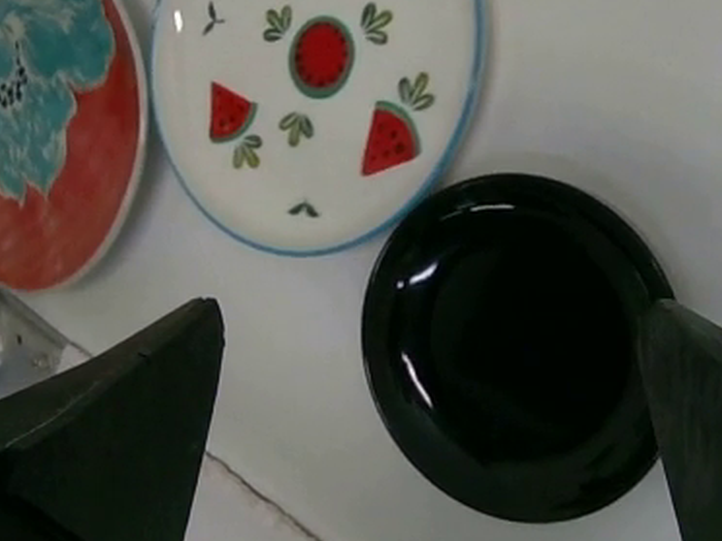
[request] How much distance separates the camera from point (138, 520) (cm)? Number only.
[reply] 11.4
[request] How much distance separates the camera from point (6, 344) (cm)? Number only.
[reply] 53.9
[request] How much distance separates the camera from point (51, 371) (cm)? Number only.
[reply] 51.8
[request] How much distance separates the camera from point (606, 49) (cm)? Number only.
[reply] 30.4
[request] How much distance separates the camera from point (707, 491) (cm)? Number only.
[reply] 11.1
